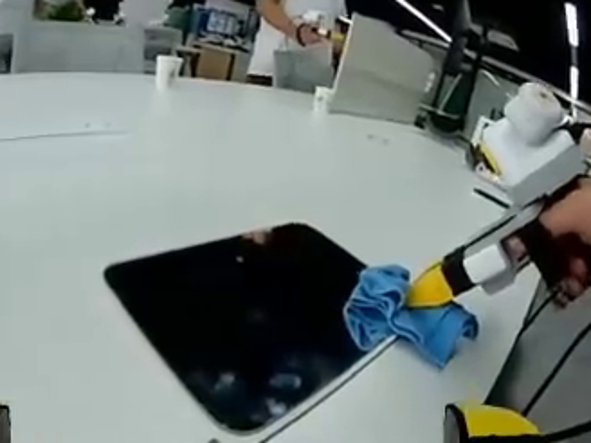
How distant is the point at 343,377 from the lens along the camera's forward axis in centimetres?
23.8

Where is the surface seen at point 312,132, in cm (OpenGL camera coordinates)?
(4.4, 21.0, -89.1)

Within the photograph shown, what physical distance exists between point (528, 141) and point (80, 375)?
0.321m

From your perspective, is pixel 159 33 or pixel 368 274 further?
pixel 159 33

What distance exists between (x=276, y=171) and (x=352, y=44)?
2.922 feet

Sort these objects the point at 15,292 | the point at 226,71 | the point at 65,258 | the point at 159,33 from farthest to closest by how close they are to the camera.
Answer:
the point at 226,71 → the point at 159,33 → the point at 65,258 → the point at 15,292

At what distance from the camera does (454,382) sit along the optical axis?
270 mm

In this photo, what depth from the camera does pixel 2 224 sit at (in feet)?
0.853

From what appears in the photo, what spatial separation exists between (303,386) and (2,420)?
0.583ft

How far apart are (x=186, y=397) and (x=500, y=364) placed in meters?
0.289

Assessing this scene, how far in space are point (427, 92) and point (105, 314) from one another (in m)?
1.926

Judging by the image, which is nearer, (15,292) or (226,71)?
(15,292)

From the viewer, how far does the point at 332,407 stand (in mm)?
215

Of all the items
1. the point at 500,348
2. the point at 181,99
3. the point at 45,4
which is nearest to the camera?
the point at 500,348

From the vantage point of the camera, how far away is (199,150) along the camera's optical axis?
0.557 m

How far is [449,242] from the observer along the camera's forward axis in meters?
0.542

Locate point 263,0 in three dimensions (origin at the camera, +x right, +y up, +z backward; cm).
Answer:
(-9.6, 96.6, -147.1)

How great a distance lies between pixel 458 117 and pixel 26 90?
6.064ft

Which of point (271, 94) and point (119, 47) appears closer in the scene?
point (119, 47)

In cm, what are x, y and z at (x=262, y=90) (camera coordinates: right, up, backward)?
(-10.7, 47.0, -131.7)

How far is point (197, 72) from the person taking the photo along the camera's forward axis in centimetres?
363.3

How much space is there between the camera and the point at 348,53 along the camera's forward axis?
4.038 feet

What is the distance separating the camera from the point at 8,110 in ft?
1.731
